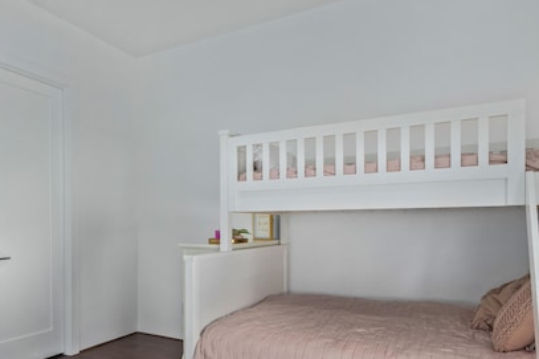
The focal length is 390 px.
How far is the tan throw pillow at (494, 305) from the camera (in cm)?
189.6
